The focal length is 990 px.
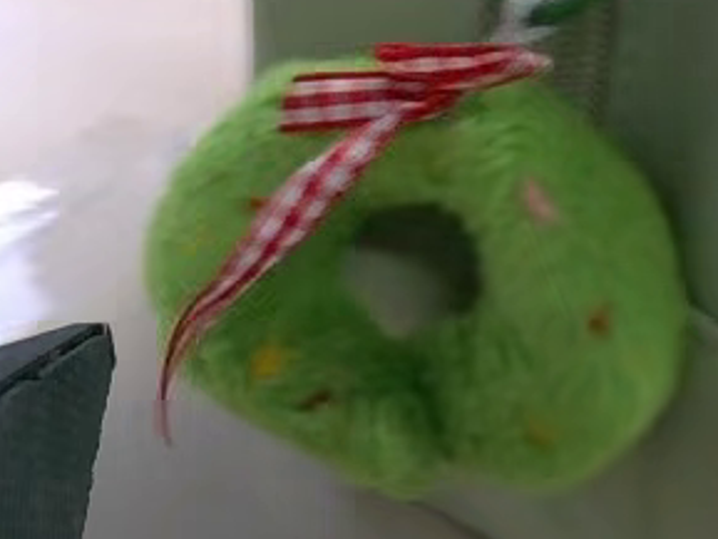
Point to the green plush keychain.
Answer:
(421, 284)

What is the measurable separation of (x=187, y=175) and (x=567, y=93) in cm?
4.9

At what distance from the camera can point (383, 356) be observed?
0.414 feet

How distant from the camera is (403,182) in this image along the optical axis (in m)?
0.113

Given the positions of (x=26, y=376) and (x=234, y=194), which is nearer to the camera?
(x=26, y=376)

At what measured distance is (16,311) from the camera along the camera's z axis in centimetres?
24.3

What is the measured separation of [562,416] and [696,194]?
3.0 centimetres

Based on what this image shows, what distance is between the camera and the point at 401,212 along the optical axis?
118 millimetres

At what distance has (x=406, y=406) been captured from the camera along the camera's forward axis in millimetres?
124

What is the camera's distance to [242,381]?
0.424 ft

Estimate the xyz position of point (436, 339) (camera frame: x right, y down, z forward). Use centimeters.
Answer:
(0.9, 0.9, 12.0)

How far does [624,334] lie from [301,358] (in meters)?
0.041

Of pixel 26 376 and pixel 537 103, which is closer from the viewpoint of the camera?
pixel 26 376

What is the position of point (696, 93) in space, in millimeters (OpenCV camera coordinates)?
(38, -20, 111)

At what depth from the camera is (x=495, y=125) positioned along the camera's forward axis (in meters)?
0.109

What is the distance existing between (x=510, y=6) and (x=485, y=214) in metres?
0.028

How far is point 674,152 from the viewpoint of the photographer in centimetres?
11.5
